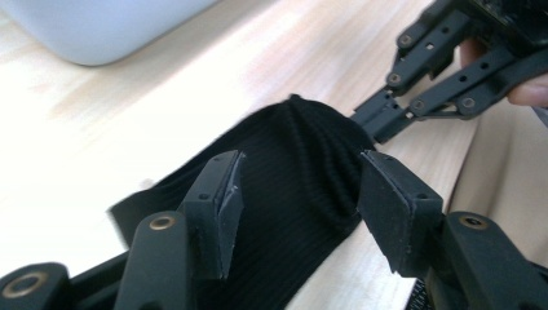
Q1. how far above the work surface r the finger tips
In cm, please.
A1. around 5.4cm

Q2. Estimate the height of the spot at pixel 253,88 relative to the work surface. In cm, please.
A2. around 0.0cm

